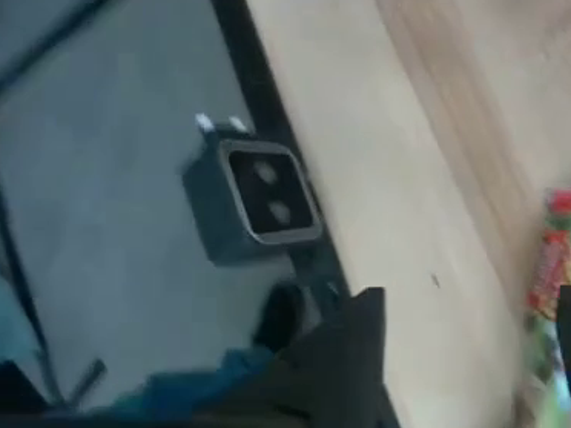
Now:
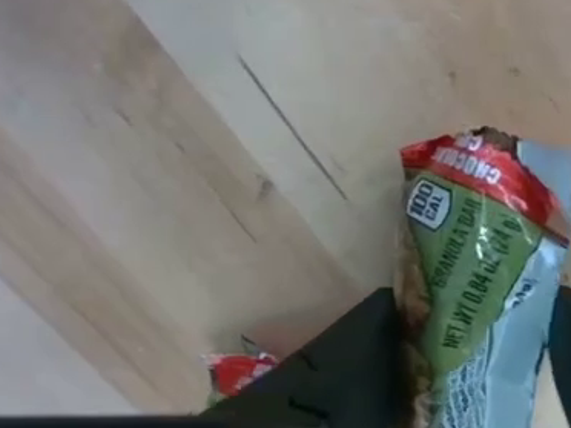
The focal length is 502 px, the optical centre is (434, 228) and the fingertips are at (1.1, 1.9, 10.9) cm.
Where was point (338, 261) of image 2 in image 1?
out of view
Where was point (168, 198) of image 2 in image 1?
[553, 101]
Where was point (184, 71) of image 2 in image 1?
out of view
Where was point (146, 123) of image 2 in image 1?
[558, 59]
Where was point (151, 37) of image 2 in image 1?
out of view
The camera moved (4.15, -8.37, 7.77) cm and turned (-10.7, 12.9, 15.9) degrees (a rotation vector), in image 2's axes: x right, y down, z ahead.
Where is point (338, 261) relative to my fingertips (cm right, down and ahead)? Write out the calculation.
In image 1: out of view, so can't triangulate
Depth by eye ≈ 10.9 cm
Right of the camera = (x - centre x) × depth / focal length = (338 - 434) × 10.9 / 502 = -2.1 cm
Down from the camera = (y - centre y) × depth / focal length = (261 - 228) × 10.9 / 502 = 0.7 cm
Offset = (right, down, depth) - fingertips = (-2.1, 0.7, 10.9) - (1.1, 1.9, 10.9) = (-3.2, -1.2, 0.0) cm
If I closed now, would that point be between the fingertips? maybe
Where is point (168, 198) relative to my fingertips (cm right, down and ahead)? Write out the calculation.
In image 1: (553, 101)
Lens distortion: small
Corrected for the turn = (553, 101) rotated by (10.7, -12.9, -15.9) degrees = (389, -15)
Shift in x = 389 - 168 = 221 px
Pixels from centre = 389 - 434 = -45 px
Depth = (focal length × move right - pixels from centre × move ahead) / shift = (502 × 4.15 - (-45) × 7.77) / 221 = (2083.3 - (-349.65)) / 221 = 2432.95 / 221 = 11.0 cm
Right of the camera = (x - centre x) × depth / focal length = (168 - 434) × 11.0 / 502 = -5.8 cm
Down from the camera = (y - centre y) × depth / focal length = (198 - 228) × 11.0 / 502 = -0.7 cm
Offset = (right, down, depth) - fingertips = (-5.8, -0.7, 11.0) - (1.1, 1.9, 10.9) = (-6.9, -2.6, 0.1) cm
If I closed now, would that point be between the fingertips? no
